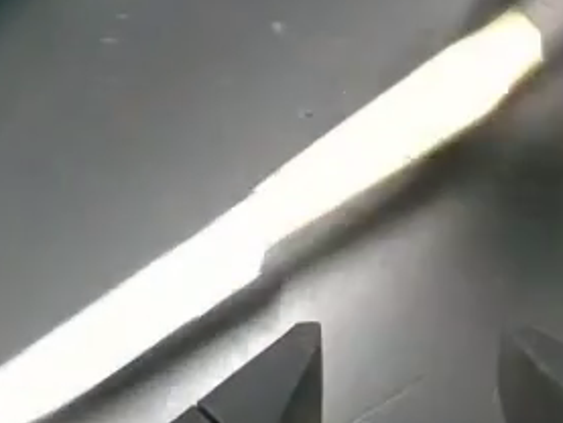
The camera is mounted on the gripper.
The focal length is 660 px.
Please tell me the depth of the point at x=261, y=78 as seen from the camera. 10.7 inches.
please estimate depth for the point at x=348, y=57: 10.8 inches.
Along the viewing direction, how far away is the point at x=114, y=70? 10.9 inches.
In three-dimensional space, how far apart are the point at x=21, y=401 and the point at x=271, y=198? 4.2 inches.
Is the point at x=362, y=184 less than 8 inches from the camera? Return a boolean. False
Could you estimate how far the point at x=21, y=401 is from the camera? 8.7 inches.
